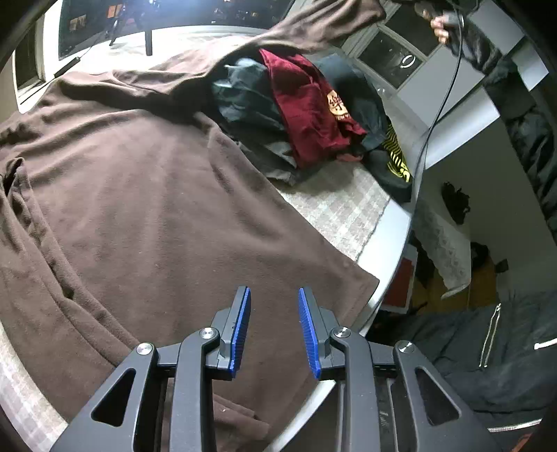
pixel <444, 274> to pixel <133, 96> depth separation	73.1 cm
the checked table at <352, 205> to the brown garment at <146, 195> depth separation	11.9 cm
pixel <127, 282> to pixel <372, 369> depth separation	8.1 cm
shallower of pixel <228, 245> and pixel <355, 291>	Pixel <228, 245>
depth reading for pixel <229, 152>	21.3 cm
line length the brown garment at <146, 195> to the checked table at <352, 205>	25.7 cm
pixel <444, 274> to pixel <355, 291> straight line	112.4 cm
